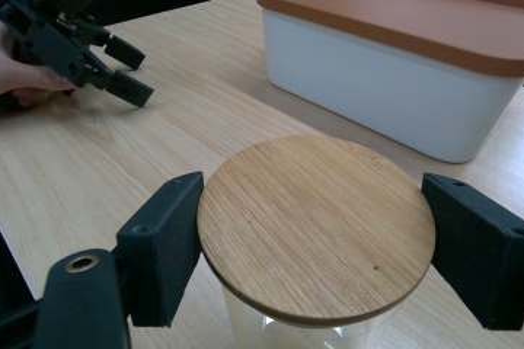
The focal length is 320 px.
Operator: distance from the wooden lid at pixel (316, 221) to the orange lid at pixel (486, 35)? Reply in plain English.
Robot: The estimated distance from the orange lid at pixel (486, 35) to the wooden lid at pixel (316, 221) is 26.0 cm.
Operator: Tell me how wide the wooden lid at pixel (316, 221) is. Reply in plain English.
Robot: The wooden lid at pixel (316, 221) has a width of 5.5 cm.
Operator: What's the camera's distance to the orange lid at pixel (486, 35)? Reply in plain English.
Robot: The camera is separated from the orange lid at pixel (486, 35) by 24.7 cm.
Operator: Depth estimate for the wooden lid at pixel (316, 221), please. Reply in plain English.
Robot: The depth of the wooden lid at pixel (316, 221) is 7.5 cm.
